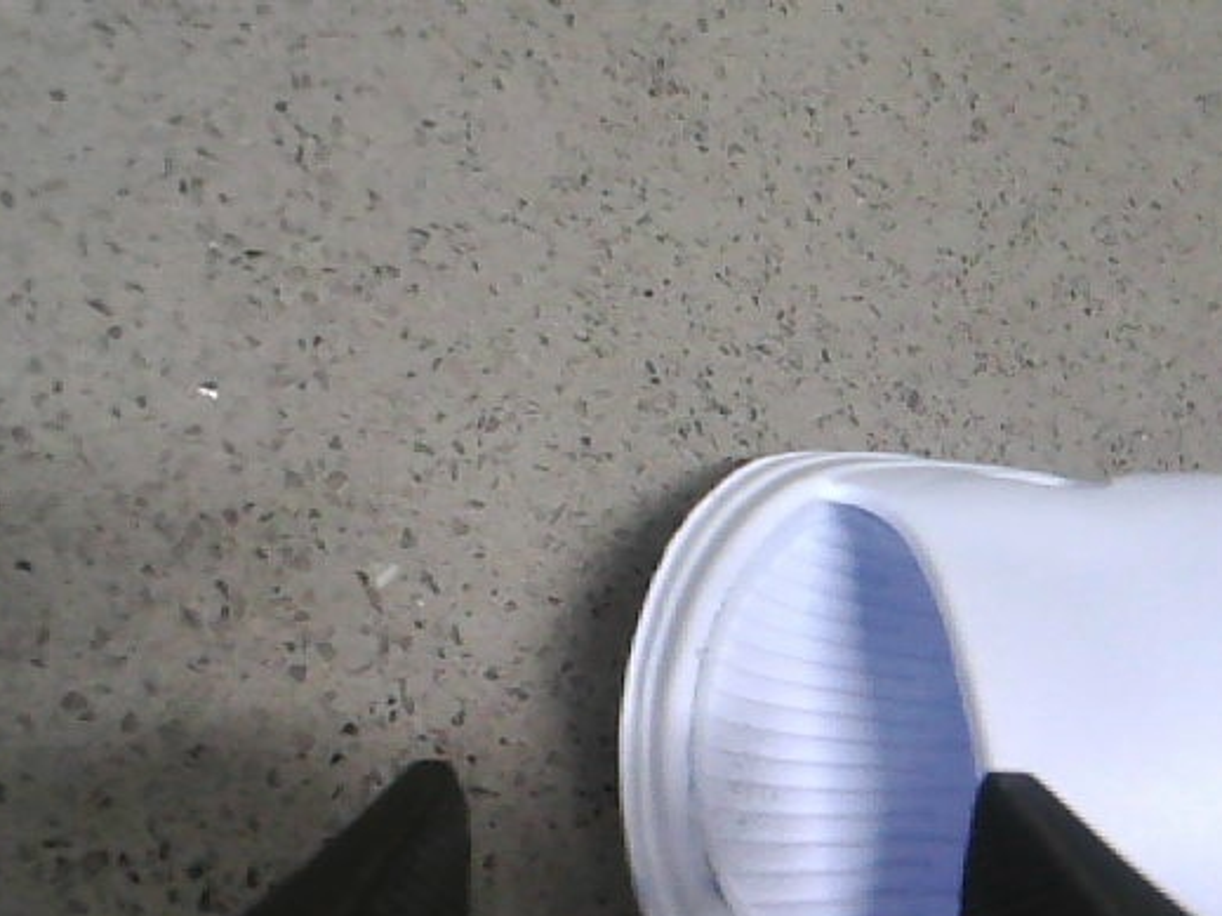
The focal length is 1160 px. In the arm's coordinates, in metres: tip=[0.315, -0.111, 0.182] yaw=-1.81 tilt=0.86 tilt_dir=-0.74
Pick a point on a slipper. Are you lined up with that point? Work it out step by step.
Slipper: at (877, 629)
Where the gripper would land if lowered straight down: (489, 881)
Gap right in the picture ~ 0.053 m
Gap up in the picture ~ 0.041 m
Picture right, in the arm's axes = (cos(yaw), sin(yaw)) = (cos(-1.81), sin(-1.81)) = (-0.237, -0.972)
Picture up, in the arm's axes = (-sin(yaw), cos(yaw)) = (0.972, -0.237)
Move = gap right * picture right + gap up * picture up = 0.053 * (-0.237, -0.972) + 0.041 * (0.972, -0.237) = (0.027, -0.061) m
Goal = tip + move = (0.315, -0.111) + (0.027, -0.061) = (0.342, -0.172) m
Length of the move = sqrt(0.027**2 + (-0.061)**2) = 0.067 m
Lined up (within 0.02 m)? 0.067 >= 0.02, so no
